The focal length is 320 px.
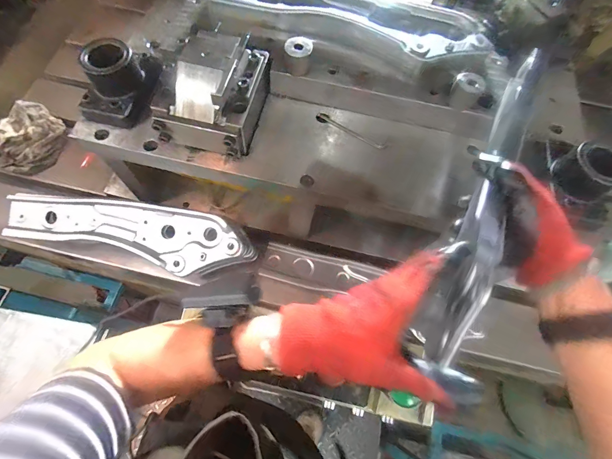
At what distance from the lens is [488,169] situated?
32.9 centimetres

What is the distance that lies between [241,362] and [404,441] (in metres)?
1.511

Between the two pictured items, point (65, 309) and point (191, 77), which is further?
point (65, 309)

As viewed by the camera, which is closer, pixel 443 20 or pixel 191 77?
pixel 191 77

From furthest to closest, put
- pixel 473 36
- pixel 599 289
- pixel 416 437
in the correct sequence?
pixel 416 437, pixel 473 36, pixel 599 289

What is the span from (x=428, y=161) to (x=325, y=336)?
1.132 ft

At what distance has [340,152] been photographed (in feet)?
1.680

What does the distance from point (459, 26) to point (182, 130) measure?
462mm

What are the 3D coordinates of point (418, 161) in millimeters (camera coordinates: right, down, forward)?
(172, -105, 491)

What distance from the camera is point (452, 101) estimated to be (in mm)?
466

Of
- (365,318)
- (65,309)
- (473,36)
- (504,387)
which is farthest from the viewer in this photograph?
(504,387)

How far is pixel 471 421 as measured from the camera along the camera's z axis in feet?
5.358

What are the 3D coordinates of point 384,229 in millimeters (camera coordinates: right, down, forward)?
(157, -2, 645)

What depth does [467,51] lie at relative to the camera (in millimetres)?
477

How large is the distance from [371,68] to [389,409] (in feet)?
2.031

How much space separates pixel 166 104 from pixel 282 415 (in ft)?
1.514

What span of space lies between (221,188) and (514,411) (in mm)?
1669

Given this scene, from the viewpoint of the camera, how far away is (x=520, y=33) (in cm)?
51.4

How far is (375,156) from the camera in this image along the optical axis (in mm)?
505

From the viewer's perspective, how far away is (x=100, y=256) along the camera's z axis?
0.631 metres

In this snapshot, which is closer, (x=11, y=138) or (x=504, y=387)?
(x=11, y=138)

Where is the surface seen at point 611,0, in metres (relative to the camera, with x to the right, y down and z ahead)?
(0.717, -0.541, 0.761)

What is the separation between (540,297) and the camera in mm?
310
